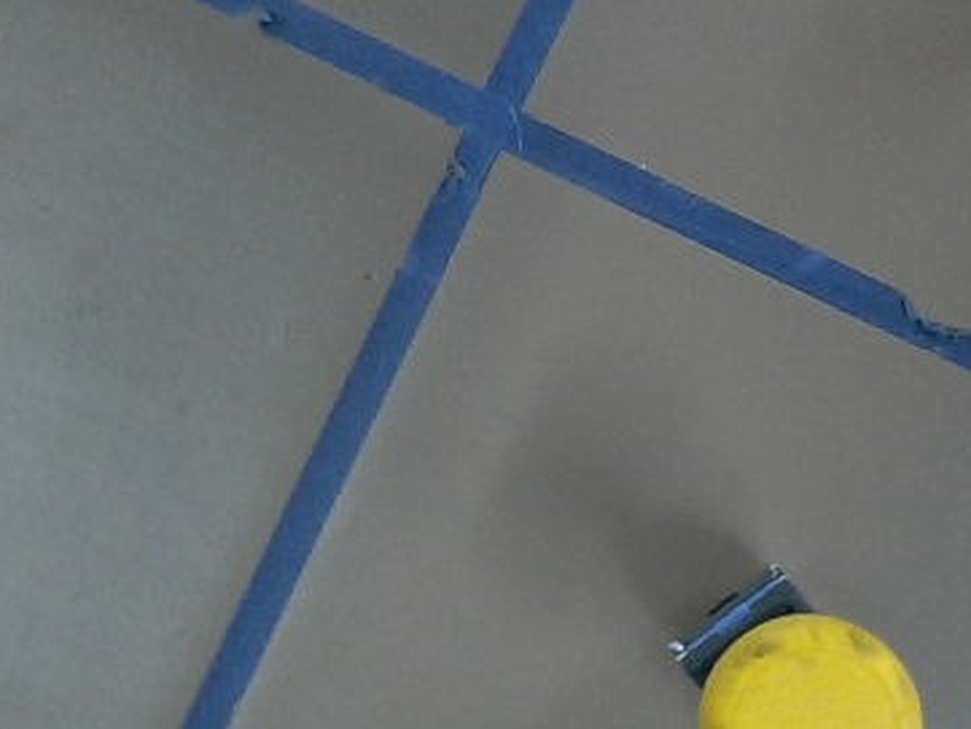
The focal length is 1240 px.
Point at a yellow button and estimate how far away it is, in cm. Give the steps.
Location: (813, 714)
Opposite edges: (700, 724), (921, 724)
Span in the image = 921 - 700 = 221 px
Physical span ≈ 3.8 cm
Depth = focal length * physical span / span in the image = 1240 * 3.8 / 221 = 21.3 cm
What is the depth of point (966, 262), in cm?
28.7
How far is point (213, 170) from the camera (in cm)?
28.9
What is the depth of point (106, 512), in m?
0.290
